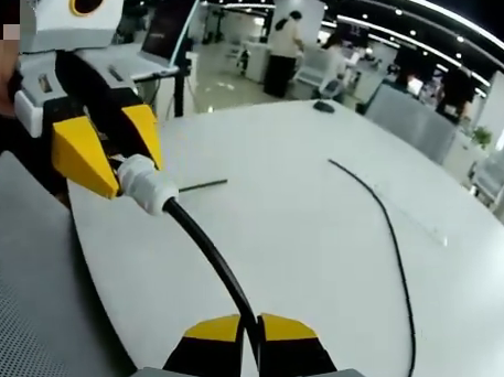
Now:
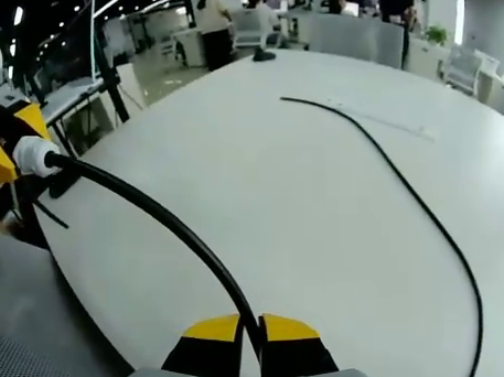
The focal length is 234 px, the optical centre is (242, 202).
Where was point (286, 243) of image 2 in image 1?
[293, 293]
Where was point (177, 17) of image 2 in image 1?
[252, 25]
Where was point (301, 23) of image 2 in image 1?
[363, 79]
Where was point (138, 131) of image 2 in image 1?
[189, 132]
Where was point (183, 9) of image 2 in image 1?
[261, 20]
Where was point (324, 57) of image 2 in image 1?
[375, 129]
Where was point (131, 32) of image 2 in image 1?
[206, 21]
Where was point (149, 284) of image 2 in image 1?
[166, 285]
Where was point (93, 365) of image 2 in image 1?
[86, 335]
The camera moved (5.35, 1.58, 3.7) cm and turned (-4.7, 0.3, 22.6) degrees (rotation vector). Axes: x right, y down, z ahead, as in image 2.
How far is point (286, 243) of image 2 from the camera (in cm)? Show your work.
Match in image 1: (293, 293)
Lens distortion: too large to triangulate
Estimated depth ≈ 25.9 cm
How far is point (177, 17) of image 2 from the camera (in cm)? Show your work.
Match in image 1: (252, 25)
Lens distortion: too large to triangulate
Estimated depth ≈ 414.2 cm
